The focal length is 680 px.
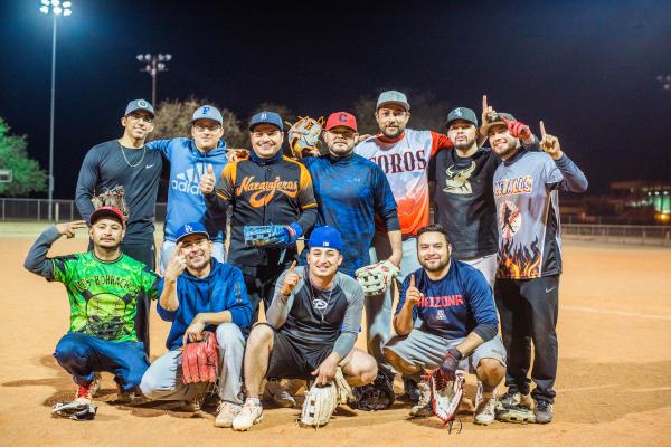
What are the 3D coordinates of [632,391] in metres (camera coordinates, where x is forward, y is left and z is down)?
(6.35, -2.76, 1.56)

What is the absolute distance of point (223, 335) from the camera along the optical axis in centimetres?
542

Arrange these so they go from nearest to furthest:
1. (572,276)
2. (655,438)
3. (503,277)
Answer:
(655,438)
(503,277)
(572,276)

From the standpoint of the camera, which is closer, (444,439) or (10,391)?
(444,439)

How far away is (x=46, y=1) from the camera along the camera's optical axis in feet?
148

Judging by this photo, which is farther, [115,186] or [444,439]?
[115,186]

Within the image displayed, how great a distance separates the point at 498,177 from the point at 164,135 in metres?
46.1

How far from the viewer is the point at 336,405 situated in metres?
5.40

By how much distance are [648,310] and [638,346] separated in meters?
3.47

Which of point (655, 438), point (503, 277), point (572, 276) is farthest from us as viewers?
point (572, 276)

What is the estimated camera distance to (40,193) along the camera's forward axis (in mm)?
70562

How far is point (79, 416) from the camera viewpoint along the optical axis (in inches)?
206

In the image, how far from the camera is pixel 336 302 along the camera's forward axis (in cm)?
562

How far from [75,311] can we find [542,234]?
3.94 metres

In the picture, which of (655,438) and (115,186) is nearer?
(655,438)

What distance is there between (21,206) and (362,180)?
4393 cm

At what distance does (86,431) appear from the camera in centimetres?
497

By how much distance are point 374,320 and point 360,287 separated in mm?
689

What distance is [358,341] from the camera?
8.55 metres

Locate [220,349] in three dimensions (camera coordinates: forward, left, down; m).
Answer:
(5.38, 0.90, 0.99)

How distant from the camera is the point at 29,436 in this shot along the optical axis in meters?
4.80

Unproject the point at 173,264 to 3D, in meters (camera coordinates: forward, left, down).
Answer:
(5.30, 1.25, 0.32)

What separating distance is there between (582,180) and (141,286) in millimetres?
3747
